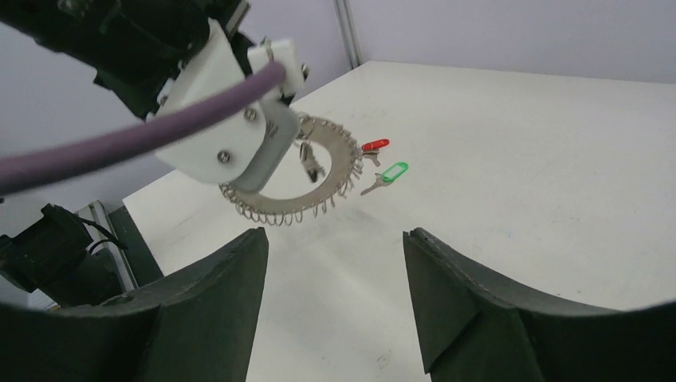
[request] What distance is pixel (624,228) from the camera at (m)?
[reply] Maybe 0.330 m.
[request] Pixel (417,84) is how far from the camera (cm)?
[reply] Estimated at 72.9 cm.
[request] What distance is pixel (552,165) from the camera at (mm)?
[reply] Roughly 429 mm from the viewpoint.
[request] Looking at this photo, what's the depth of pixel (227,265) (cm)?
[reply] Depth: 9.8 cm.
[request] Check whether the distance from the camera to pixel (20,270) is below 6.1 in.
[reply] No
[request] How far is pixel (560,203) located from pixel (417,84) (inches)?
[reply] Around 17.1 in, point to point.
